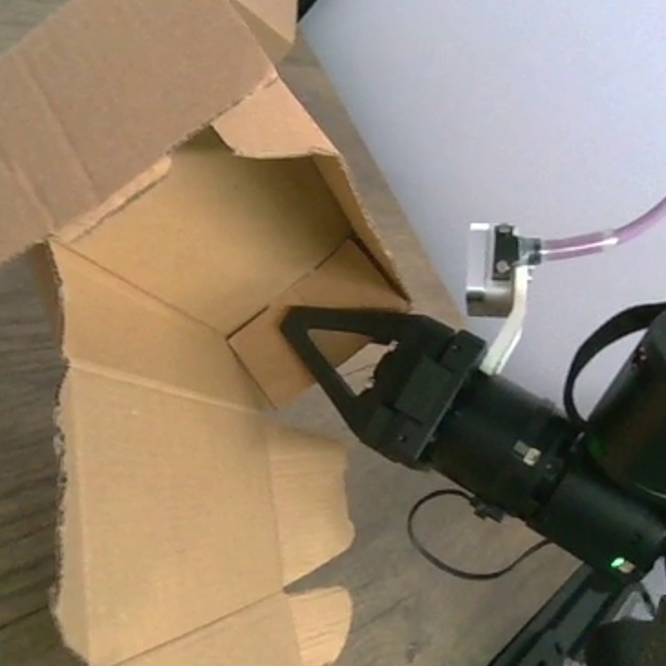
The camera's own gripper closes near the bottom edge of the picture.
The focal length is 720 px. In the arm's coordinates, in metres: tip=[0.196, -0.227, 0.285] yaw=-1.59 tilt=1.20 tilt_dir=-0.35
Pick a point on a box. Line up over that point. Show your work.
Box: pixel (134, 150)
Where the gripper would land: left of the image
Offset right in the image ≈ -0.034 m (measured in the arm's xy plane; from this camera angle, the point appears right of the landing spot)
Offset up in the image ≈ 0.098 m
Image right, in the arm's axes = (cos(yaw), sin(yaw)) = (cos(-1.59), sin(-1.59)) = (-0.019, -1.000)
Image up, in the arm's axes = (-sin(yaw), cos(yaw)) = (1.000, -0.019)
Move = offset right * image right + offset up * image up = -0.034 * (-0.019, -1.000) + 0.098 * (1.000, -0.019) = (0.099, 0.032) m
New position = tip + move = (0.196, -0.227) + (0.099, 0.032) = (0.295, -0.195) m
Distance to move = sqrt(0.099^2 + 0.032^2) = 0.104 m
Lined up before the move (within 0.02 m)? 0.104 >= 0.02, so no
